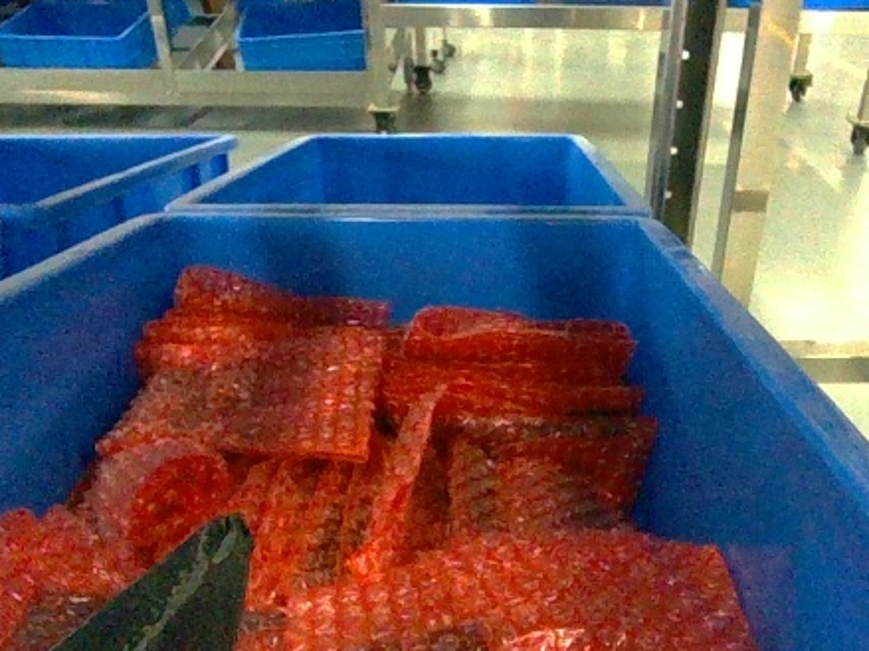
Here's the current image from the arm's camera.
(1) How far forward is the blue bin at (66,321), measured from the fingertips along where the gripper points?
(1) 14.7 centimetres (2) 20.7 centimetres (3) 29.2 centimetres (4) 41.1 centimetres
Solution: 3
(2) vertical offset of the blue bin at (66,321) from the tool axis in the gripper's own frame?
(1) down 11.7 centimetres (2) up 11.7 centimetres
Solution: 1
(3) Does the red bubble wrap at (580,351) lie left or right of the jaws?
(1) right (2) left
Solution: 1
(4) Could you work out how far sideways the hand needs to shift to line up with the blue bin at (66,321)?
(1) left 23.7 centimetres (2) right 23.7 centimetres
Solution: 1
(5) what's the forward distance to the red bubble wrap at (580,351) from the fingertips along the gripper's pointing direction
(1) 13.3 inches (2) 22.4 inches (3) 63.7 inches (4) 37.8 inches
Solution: 1
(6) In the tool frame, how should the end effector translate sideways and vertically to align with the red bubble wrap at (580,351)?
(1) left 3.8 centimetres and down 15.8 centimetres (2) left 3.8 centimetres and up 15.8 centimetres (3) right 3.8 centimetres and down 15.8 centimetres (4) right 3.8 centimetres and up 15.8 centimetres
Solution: 3
